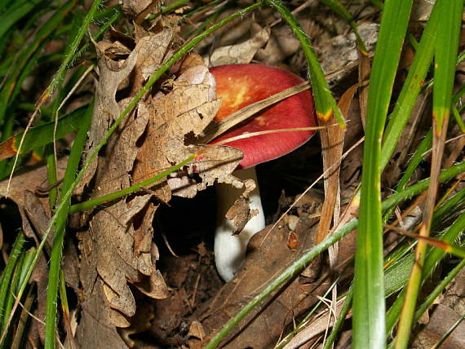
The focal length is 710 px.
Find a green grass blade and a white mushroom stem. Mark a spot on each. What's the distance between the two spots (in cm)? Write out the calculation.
Green grass blade: pixel (410, 88), depth ~ 21.3 cm
White mushroom stem: pixel (226, 227), depth ~ 29.3 cm
Difference across the image ~ 7.4 cm
Depth difference = 29.3 - 21.3 = 8.0 cm
Straight-line distance = sqrt(difference across the image**2 + depth difference**2) = sqrt(7.4**2 + 8.0**2) = 10.9 cm
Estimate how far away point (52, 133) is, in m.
0.280
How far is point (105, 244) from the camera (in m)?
0.243
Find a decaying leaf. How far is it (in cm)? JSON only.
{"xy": [138, 162], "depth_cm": 24.6}
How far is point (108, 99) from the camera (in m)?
0.242
